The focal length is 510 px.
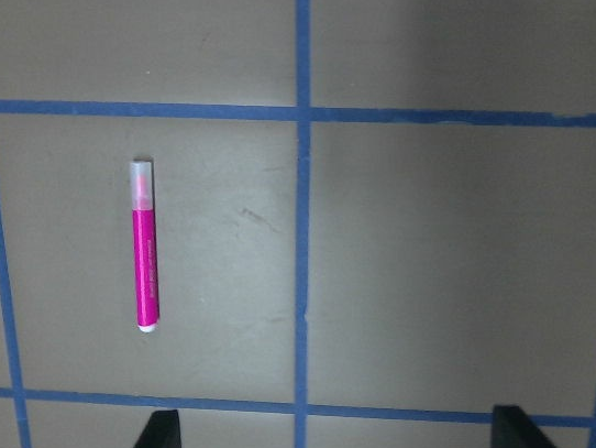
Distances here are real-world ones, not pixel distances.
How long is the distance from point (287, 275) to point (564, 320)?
215 mm

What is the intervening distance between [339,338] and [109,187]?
0.695 ft

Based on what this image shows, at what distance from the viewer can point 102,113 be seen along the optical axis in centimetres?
37.2

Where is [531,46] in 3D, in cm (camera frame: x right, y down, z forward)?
(15.8, -12.0, 34.7)

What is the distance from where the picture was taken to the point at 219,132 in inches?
14.57

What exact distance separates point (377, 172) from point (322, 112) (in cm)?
5.8

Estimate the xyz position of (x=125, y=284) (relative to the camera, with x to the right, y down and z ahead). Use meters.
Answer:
(-0.136, 0.048, 0.400)

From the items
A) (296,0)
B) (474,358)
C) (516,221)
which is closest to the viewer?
(296,0)

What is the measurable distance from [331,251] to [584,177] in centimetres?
18.8

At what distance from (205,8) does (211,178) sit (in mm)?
118

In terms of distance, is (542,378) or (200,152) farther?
(542,378)

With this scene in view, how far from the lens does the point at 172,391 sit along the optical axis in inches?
16.51

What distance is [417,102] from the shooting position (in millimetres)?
358

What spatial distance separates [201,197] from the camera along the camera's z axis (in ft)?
1.25

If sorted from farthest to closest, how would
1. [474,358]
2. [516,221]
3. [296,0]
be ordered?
[474,358], [516,221], [296,0]

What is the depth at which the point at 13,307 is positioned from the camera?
0.41 metres

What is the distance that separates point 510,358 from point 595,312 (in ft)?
0.23

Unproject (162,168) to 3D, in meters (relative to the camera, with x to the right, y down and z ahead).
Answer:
(-0.101, -0.041, 0.379)

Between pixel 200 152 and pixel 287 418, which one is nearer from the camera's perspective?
pixel 200 152

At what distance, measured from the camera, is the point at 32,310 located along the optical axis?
41.1 centimetres

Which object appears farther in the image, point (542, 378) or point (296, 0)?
point (542, 378)

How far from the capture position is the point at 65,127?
375 mm

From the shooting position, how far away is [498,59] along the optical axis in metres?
0.35
